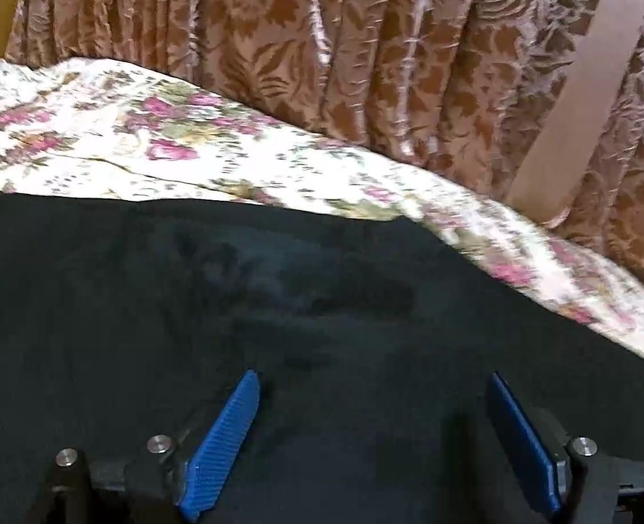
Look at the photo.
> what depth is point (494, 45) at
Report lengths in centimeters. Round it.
about 39 cm
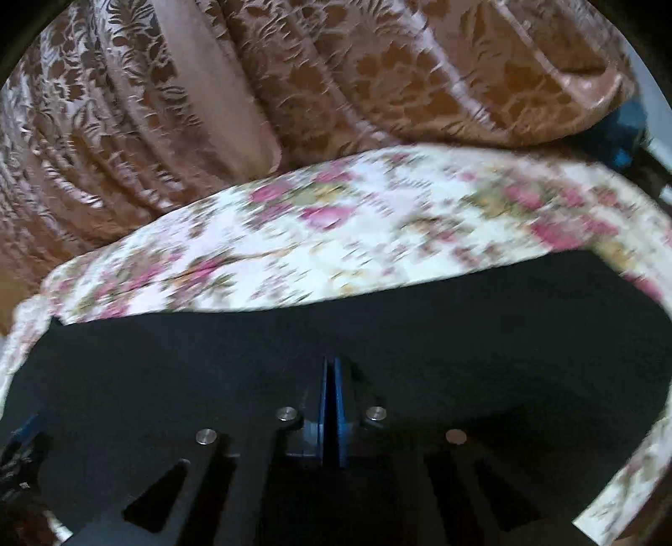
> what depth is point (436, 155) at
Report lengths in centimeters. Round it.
about 36 cm
